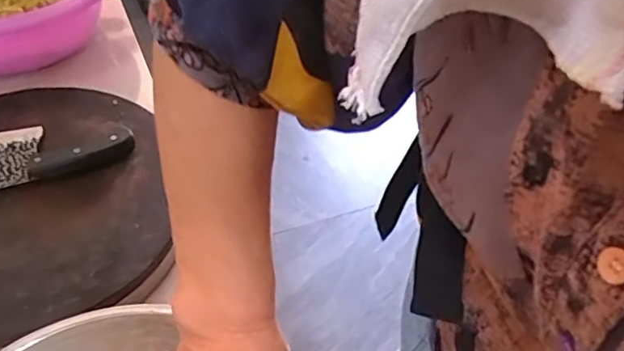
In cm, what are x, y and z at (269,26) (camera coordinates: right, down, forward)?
(-2.1, -7.1, 27.7)

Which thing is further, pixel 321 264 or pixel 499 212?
pixel 321 264

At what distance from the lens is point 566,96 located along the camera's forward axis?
189 mm

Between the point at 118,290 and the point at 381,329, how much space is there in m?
0.903

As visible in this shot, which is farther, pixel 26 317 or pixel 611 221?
pixel 26 317

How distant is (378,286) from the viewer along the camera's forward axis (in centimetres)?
138.5

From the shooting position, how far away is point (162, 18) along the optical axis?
0.307 meters

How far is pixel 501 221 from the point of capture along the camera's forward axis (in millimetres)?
234

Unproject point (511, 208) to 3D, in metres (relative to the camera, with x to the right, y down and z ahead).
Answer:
(0.077, 0.013, 0.227)

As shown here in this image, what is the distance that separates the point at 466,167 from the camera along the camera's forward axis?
236 mm

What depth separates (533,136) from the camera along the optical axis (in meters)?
0.204

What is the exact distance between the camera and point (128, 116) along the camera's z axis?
0.655 m

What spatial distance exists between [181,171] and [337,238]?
1206mm

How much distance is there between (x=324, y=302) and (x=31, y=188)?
0.930m

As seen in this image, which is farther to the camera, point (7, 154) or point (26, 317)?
point (7, 154)

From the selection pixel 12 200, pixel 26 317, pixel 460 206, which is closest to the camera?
pixel 460 206

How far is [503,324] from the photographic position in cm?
33.1

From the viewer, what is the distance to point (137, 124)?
650mm

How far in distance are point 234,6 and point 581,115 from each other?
163mm

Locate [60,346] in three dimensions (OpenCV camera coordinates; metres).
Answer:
(-0.198, 0.134, 0.428)

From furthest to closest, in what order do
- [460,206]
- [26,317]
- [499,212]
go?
1. [26,317]
2. [460,206]
3. [499,212]

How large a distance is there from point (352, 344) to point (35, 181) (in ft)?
2.926

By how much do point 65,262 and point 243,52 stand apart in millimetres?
322
